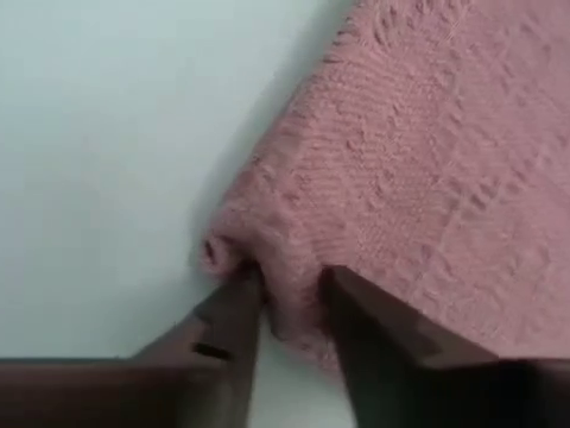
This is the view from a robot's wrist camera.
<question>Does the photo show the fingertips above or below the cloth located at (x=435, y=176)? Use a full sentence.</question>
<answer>The fingertips appear below the cloth located at (x=435, y=176) in the photo.</answer>
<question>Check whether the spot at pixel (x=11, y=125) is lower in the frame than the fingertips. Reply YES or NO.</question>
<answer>NO.</answer>
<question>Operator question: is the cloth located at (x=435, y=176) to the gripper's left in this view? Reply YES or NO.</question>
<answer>NO</answer>
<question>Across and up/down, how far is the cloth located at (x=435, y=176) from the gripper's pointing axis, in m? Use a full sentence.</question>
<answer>The sideways and vertical offset from the gripper's axis to the cloth located at (x=435, y=176) is 0.048 metres to the right and 0.024 metres up.</answer>
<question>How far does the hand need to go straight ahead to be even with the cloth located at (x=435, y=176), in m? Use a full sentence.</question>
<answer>The forward distance from the fingertips along the gripper's pointing direction to the cloth located at (x=435, y=176) is 0.024 metres.</answer>
